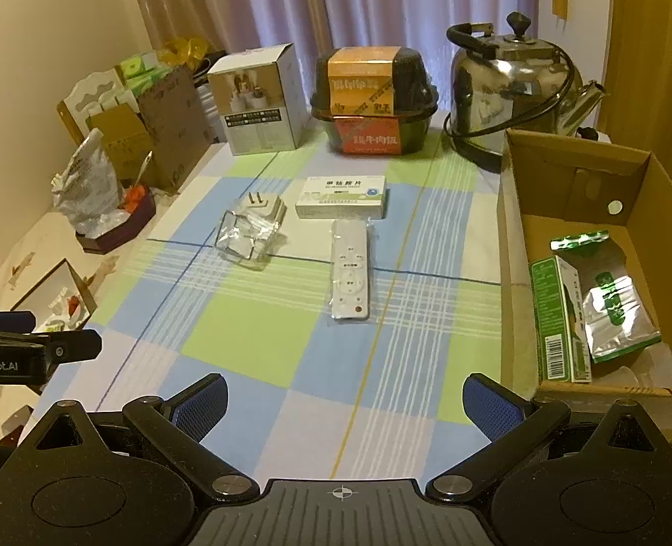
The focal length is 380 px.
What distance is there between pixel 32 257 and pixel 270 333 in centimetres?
135.7

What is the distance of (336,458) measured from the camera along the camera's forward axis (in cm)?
30.7

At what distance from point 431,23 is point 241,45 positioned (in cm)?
84.7

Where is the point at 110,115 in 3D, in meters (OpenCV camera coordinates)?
(-0.772, -0.545, 1.050)

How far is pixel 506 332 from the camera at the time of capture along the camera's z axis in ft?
1.080

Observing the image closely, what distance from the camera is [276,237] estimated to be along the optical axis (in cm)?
52.1

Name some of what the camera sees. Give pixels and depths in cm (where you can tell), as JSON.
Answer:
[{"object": "cardboard box", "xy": [666, 199]}, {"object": "green carton", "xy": [558, 320], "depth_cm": 28.2}, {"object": "wrapped remote control", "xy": [351, 276], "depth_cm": 43.4}, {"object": "table", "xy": [262, 330], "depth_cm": 41.8}, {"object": "white medicine box", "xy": [341, 198], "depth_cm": 51.9}, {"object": "plug adapter", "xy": [267, 205], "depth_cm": 53.0}]

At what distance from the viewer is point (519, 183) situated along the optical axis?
44.4cm

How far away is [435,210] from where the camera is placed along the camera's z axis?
1.679 ft

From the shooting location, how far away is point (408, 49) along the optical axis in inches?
20.42

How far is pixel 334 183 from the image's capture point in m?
0.546

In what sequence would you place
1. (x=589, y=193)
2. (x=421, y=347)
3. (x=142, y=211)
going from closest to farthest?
(x=421, y=347) → (x=589, y=193) → (x=142, y=211)

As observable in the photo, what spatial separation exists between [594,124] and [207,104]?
144.4 cm

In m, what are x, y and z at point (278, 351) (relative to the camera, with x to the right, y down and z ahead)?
(-0.062, 0.083, 0.396)

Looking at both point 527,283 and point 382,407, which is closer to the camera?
point 527,283

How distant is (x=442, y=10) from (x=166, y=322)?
145.9cm

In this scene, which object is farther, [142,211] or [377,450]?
[142,211]

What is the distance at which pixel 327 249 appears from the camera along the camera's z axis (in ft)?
1.617
